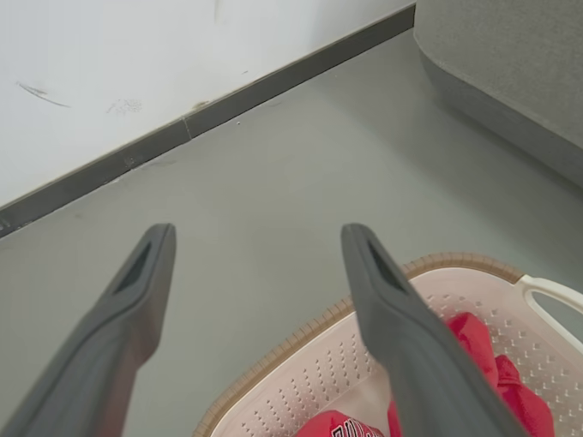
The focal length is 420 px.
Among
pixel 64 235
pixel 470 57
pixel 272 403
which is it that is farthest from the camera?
pixel 64 235

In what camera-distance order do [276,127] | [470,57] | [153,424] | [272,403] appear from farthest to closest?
1. [276,127]
2. [470,57]
3. [153,424]
4. [272,403]

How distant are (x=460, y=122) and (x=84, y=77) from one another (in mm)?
561

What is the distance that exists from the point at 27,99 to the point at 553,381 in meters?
0.650

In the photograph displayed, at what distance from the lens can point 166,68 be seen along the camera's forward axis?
597 millimetres

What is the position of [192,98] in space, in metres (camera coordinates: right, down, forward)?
(-0.160, -0.193, 0.658)

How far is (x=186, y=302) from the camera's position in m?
0.524

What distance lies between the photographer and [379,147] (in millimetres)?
650

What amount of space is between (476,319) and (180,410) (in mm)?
316

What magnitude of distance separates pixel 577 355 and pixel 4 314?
0.639 meters

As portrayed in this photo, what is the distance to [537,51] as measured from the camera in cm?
42.5

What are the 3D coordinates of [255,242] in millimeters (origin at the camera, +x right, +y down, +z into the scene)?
(-49, 34, 568)

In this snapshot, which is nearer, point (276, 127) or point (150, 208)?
point (150, 208)

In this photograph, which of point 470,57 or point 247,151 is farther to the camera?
point 247,151

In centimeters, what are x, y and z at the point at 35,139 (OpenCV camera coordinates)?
(-36.2, -11.2, 56.0)

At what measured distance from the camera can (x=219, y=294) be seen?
20.75 inches

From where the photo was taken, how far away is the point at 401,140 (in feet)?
2.144

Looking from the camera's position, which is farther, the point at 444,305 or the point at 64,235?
the point at 64,235

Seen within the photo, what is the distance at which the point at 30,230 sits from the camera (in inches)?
24.43

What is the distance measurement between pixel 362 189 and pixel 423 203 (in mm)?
86

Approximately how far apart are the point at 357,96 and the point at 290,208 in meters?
0.264

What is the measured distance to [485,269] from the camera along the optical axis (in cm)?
32.9

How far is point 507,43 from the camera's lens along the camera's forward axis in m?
0.448
